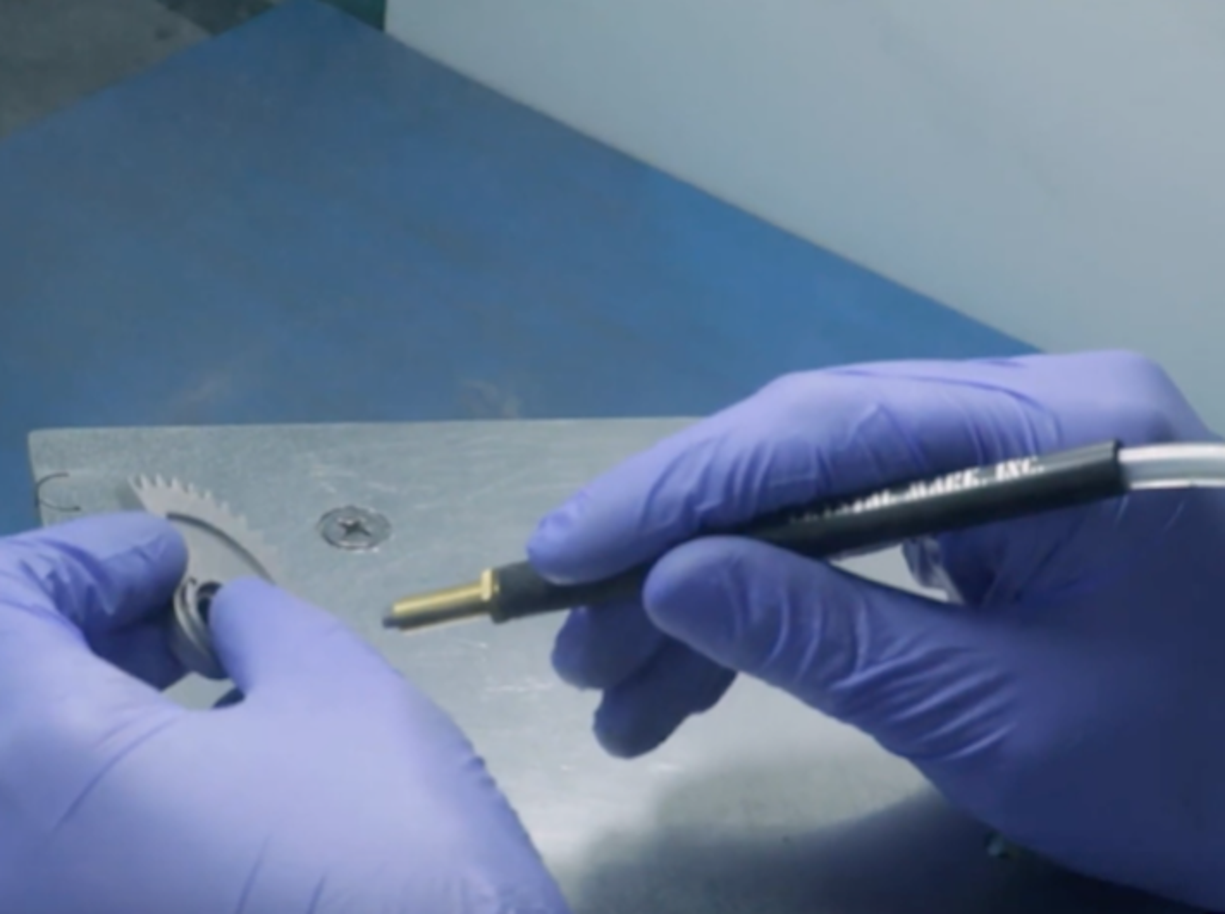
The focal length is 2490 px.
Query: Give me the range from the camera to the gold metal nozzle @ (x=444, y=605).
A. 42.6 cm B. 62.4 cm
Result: A.
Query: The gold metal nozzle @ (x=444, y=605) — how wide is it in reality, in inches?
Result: 0.2 in
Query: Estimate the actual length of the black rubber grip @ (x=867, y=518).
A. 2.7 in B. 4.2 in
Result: B.
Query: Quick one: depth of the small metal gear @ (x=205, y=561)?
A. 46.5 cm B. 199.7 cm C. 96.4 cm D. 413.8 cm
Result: A.
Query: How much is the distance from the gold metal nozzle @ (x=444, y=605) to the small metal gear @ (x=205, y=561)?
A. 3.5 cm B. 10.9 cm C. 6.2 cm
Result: C.
